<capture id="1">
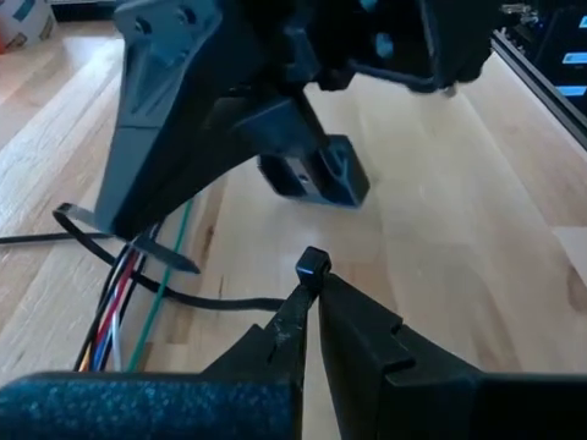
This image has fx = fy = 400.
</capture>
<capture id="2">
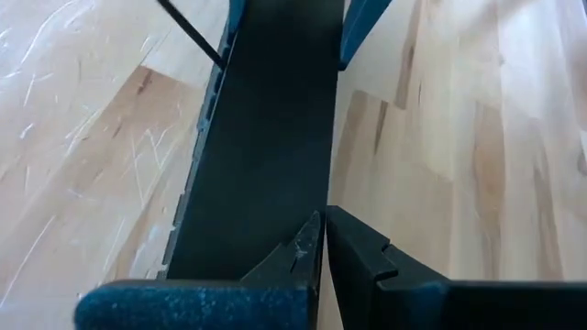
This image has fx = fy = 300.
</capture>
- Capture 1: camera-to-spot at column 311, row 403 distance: 14.9 centimeters
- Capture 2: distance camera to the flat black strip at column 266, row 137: 11.5 centimeters
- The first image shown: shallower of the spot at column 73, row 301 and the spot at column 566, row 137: the spot at column 73, row 301
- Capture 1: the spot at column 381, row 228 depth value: 21.5 centimeters
